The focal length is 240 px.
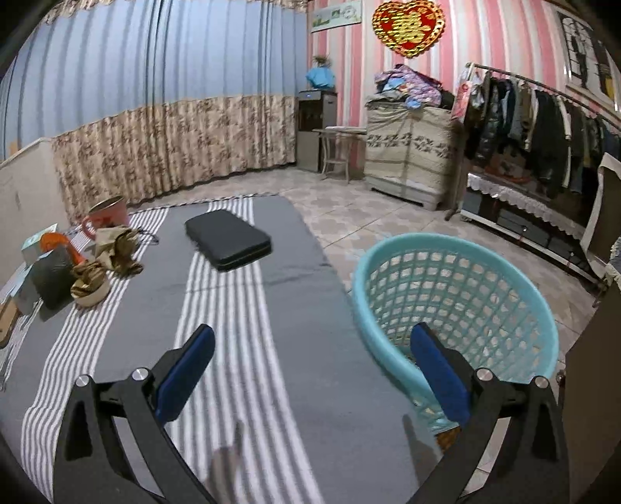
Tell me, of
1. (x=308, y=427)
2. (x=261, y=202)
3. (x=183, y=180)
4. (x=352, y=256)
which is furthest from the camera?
(x=183, y=180)

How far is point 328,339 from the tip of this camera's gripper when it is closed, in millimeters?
68

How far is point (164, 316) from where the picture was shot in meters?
0.197

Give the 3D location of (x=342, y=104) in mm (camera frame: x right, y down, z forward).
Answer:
(367, -1793, 2436)

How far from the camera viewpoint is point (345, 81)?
89.31 inches

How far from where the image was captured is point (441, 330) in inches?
13.76

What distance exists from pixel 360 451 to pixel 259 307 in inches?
6.05

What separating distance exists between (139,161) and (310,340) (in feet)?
7.925

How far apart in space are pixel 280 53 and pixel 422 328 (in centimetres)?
320.2

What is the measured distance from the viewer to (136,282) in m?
0.236

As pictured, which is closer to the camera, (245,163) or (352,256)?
(352,256)

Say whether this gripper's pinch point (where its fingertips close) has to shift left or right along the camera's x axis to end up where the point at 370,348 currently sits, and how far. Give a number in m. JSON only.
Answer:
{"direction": "right", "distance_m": 0.046}

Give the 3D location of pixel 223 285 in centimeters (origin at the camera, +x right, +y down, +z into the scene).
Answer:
(-9.4, 3.4, 24.2)

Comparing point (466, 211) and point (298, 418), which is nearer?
point (298, 418)

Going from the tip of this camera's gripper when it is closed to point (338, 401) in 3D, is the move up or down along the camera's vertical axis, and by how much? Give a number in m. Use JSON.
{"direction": "down", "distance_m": 0.062}

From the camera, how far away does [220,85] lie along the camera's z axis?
1.924 meters

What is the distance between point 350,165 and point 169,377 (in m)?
2.662

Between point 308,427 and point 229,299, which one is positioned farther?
point 229,299

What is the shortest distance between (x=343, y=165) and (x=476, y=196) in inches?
56.44

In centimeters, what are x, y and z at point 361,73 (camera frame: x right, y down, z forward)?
(56.4, -203.2, 208.0)

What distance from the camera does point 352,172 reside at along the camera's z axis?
2523mm

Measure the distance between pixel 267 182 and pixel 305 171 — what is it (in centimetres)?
63.9

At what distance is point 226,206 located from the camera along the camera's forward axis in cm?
43.0

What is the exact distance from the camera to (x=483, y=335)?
10.95 inches

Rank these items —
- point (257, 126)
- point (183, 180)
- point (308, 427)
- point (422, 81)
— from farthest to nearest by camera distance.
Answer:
point (257, 126)
point (183, 180)
point (422, 81)
point (308, 427)

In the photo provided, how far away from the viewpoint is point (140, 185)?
71.44 inches

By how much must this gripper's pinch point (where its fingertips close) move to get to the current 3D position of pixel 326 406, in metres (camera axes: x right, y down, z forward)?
(0.009, 0.064, 0.006)
